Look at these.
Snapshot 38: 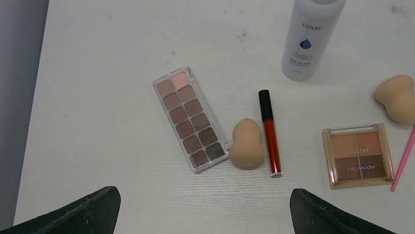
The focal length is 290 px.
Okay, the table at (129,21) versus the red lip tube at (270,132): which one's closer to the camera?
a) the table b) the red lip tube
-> b) the red lip tube
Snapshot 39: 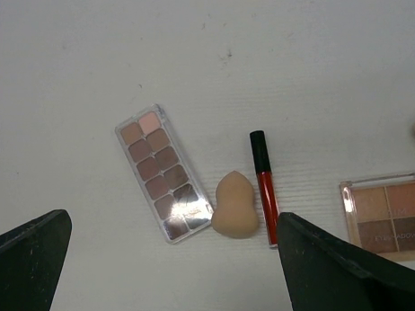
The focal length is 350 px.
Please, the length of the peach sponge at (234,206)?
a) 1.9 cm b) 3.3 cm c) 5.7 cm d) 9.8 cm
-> c) 5.7 cm
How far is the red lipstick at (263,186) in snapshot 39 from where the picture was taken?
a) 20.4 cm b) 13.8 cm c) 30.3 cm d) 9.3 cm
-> c) 30.3 cm
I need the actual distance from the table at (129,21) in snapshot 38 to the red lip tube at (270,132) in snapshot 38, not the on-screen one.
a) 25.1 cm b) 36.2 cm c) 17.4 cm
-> a) 25.1 cm
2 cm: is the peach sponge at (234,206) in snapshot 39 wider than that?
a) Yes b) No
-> a) Yes
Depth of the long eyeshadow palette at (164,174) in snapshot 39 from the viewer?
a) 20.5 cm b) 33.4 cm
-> b) 33.4 cm
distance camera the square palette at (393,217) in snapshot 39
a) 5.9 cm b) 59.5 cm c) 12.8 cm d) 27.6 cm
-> d) 27.6 cm
